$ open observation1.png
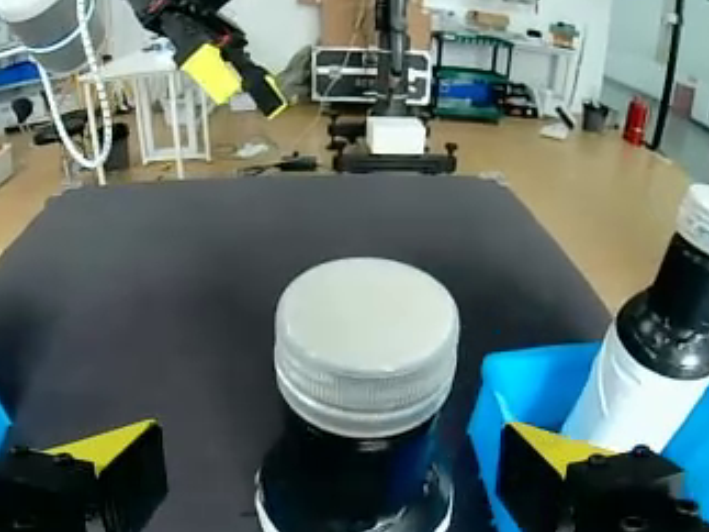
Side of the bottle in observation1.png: right.
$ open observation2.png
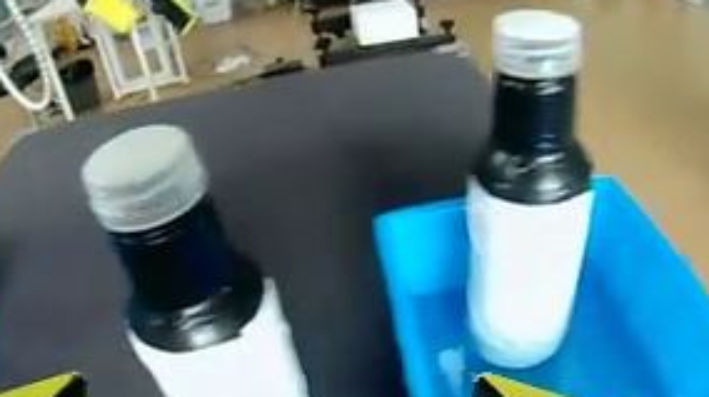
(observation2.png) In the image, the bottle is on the left.
